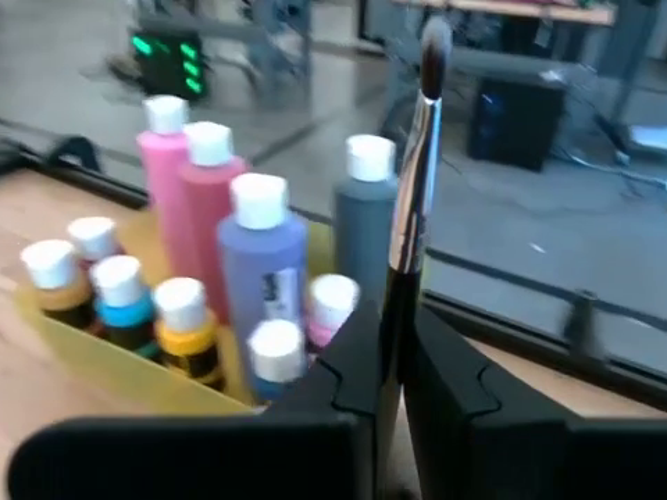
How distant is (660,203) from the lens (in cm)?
230.2

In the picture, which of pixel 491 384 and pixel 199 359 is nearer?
pixel 491 384

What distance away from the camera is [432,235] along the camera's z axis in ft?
6.605

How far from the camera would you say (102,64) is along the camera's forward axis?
412.6 cm

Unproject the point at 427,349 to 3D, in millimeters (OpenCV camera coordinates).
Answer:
(17, 18, 80)

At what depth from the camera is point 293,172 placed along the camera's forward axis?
2491mm

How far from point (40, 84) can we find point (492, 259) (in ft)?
12.223

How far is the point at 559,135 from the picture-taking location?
263.6 centimetres

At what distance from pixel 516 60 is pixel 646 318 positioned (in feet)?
5.354

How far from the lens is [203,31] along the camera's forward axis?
326.8 cm

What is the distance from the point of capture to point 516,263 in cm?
185.1

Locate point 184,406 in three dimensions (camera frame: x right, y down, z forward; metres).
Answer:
(-0.092, 0.096, 0.282)

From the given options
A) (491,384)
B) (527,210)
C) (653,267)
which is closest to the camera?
(491,384)

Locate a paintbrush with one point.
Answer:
(414, 175)

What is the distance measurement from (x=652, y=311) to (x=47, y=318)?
1927 mm

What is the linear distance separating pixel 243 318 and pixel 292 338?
47mm

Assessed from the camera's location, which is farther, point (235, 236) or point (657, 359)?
point (657, 359)

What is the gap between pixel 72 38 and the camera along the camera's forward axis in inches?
190.31
